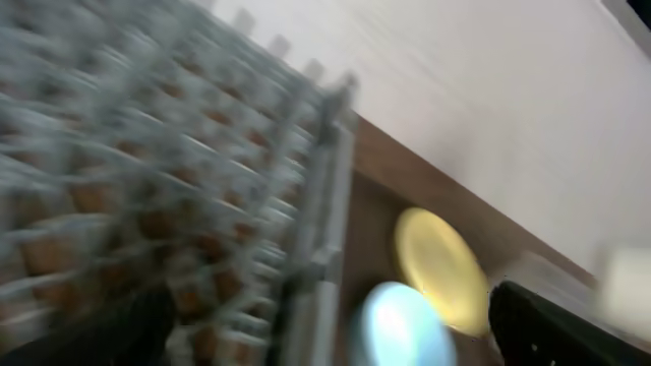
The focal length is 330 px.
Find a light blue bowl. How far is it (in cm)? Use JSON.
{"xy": [401, 336], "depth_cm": 39.5}
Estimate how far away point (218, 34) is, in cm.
46.5
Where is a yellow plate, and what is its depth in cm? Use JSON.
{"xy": [441, 270], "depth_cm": 51.2}
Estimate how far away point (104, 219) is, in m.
0.268
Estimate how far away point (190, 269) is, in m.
0.290
